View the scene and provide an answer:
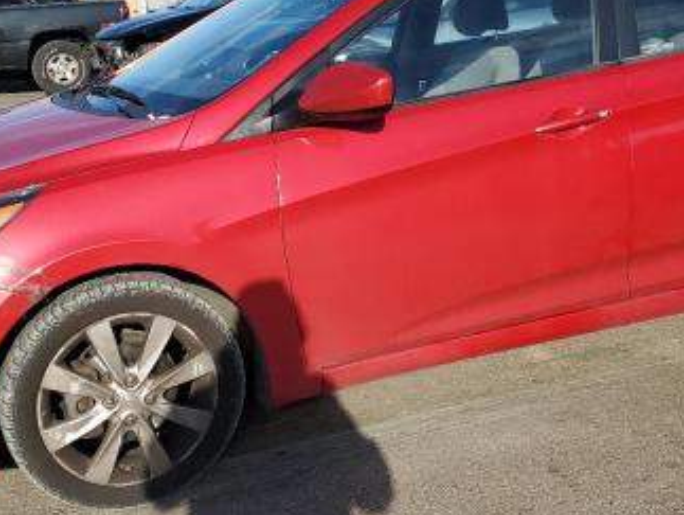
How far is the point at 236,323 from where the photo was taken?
9.58 feet

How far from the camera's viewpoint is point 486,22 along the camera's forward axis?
126 inches

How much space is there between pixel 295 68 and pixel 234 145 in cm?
32

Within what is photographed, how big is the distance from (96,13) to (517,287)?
13072 mm

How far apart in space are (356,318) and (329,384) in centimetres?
23

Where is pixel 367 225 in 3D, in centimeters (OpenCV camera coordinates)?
(8, -10, 291)

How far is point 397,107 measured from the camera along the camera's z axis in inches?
117

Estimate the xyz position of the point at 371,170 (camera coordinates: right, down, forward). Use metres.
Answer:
(0.09, -0.27, 2.88)

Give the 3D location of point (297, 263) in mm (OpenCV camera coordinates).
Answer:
(-134, 17, 2876)

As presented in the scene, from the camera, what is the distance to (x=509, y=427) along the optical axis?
3.26 meters

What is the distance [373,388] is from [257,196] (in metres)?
1.16

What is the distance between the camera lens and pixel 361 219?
114 inches

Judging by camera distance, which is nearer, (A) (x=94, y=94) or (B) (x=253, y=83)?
(B) (x=253, y=83)

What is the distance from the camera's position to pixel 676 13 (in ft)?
10.9

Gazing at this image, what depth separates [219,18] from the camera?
395cm

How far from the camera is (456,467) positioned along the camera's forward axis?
3026 millimetres

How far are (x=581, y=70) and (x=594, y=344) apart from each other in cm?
128

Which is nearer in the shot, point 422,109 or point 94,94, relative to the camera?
point 422,109

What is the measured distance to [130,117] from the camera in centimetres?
309

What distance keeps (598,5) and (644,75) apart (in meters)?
0.30
